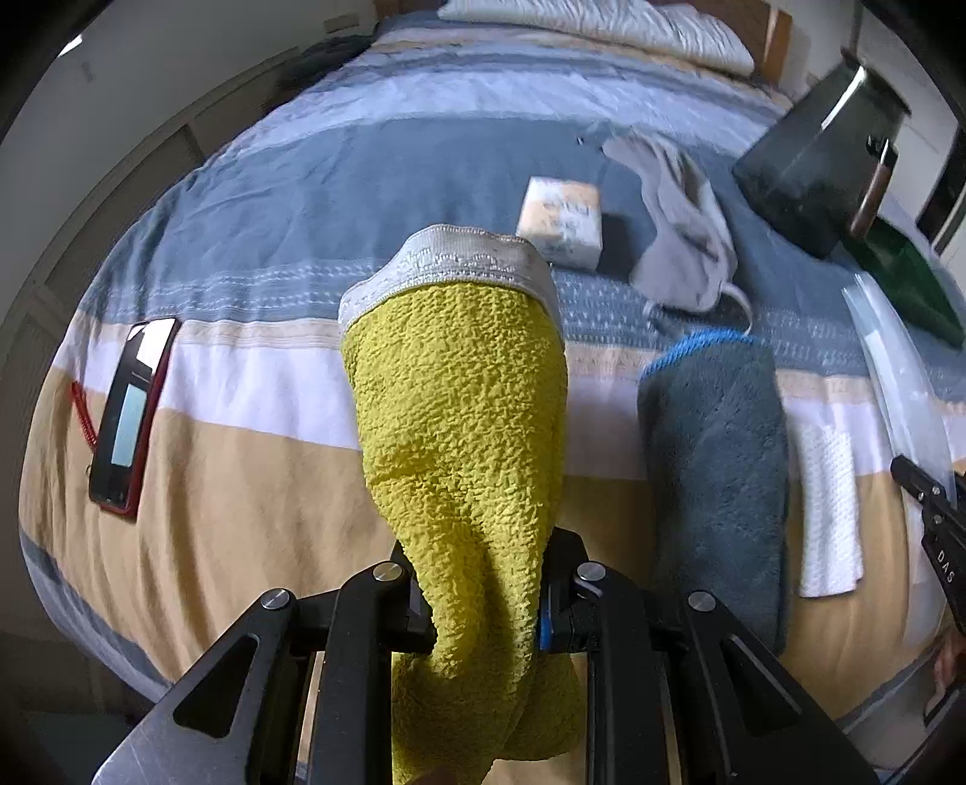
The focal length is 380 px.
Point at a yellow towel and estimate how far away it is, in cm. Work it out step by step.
Position in the image: (457, 369)
Edge pixels: (382, 514), (559, 493)
Size in pixels = sqrt((559 - 382)**2 + (514 - 493)**2) = 178 px
Physical size ~ 4.2 cm
Distance from the camera = focal length * physical size / size in pixels = 380 * 4.2 / 178 = 9.0 cm
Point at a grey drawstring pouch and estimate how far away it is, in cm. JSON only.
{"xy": [689, 265], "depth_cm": 19.8}
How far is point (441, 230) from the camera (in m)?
0.11
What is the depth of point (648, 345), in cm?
17.2
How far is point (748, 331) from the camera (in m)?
0.17
